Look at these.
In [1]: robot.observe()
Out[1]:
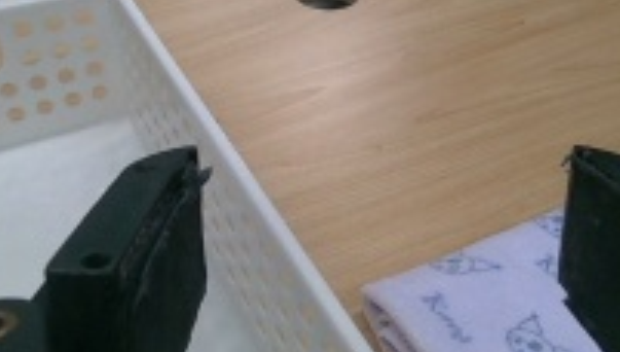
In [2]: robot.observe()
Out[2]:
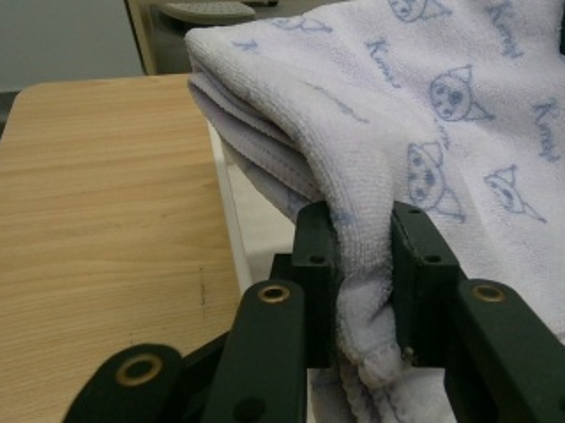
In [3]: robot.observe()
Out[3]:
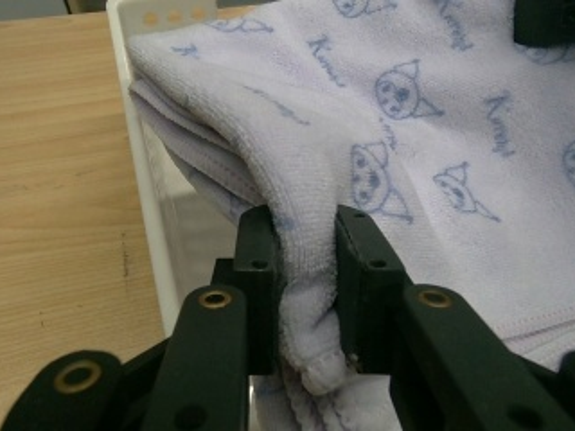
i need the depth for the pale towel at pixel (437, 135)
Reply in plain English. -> The pale towel at pixel (437, 135) has a depth from the camera of 16.7 centimeters.
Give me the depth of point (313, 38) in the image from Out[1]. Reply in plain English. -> Point (313, 38) in the image from Out[1] appears at a camera distance of 45.8 centimeters.
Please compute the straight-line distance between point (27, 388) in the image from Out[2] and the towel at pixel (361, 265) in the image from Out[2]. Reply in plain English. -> A string stretched from point (27, 388) in the image from Out[2] to the towel at pixel (361, 265) in the image from Out[2] would measure 21.6 centimeters.
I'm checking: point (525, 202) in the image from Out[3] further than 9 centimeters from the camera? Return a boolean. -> true
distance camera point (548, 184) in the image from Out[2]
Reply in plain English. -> The range from the camera to point (548, 184) in the image from Out[2] is 15.4 centimeters.
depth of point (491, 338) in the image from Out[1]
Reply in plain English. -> The distance between the lens and point (491, 338) in the image from Out[1] is 26.2 centimeters.
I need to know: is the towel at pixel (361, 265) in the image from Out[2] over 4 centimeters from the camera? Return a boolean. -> true
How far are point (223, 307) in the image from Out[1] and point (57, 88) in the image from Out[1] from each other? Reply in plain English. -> The 3D distance between point (223, 307) in the image from Out[1] and point (57, 88) in the image from Out[1] comes to 15.3 centimeters.
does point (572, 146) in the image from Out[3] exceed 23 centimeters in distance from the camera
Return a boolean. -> false
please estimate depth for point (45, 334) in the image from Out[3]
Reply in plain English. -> Point (45, 334) in the image from Out[3] lies at roughly 18.3 centimeters from the camera.
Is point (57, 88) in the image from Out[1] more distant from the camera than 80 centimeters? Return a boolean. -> false
